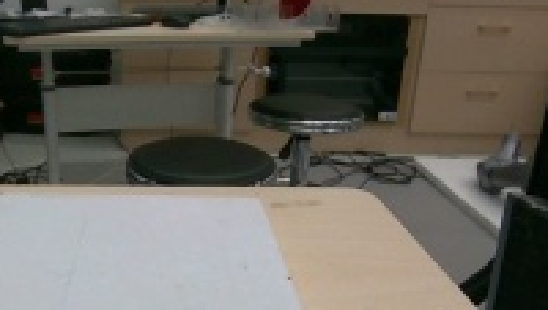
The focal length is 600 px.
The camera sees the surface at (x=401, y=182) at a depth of 8.5 ft.
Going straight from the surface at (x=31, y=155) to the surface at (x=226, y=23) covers 4.2 ft.
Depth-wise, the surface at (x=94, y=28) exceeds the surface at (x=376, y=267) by 3.6 ft.
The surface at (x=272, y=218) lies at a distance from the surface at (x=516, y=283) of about 1.2 ft.
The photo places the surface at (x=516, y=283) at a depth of 0.3 ft.
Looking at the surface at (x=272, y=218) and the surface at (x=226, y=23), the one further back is the surface at (x=226, y=23).
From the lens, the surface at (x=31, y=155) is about 8.2 ft away.
